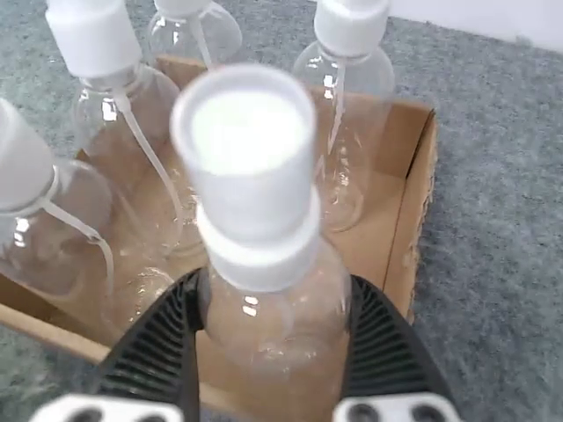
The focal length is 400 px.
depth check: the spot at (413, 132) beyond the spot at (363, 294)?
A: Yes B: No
A

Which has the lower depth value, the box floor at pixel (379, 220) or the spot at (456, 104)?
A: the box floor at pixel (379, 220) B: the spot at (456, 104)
A

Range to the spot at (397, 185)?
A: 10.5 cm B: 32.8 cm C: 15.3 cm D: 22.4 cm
D

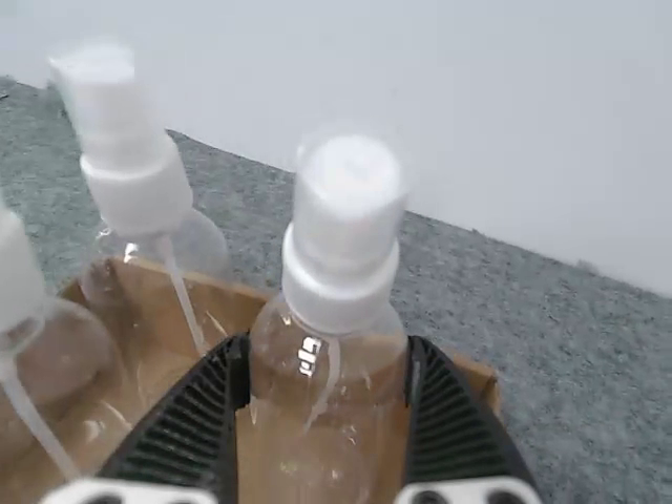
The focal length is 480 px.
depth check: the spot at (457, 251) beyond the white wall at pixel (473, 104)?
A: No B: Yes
B

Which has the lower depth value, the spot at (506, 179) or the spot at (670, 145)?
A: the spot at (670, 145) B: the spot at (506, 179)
A

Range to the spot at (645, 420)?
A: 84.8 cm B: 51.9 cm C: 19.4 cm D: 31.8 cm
D

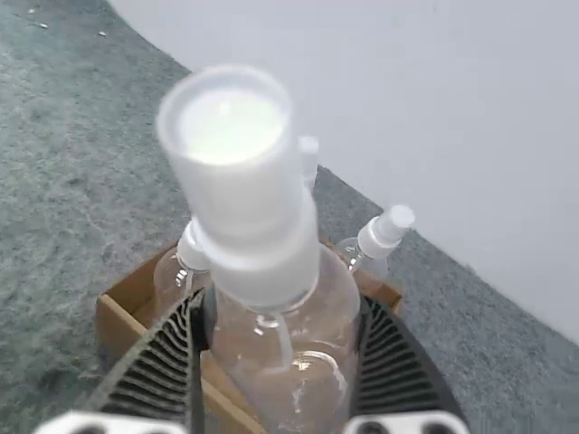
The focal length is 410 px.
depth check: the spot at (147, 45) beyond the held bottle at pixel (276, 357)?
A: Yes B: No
A

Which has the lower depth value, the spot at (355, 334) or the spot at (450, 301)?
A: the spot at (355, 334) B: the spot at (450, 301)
A

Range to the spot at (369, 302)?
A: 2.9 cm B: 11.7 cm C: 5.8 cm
B

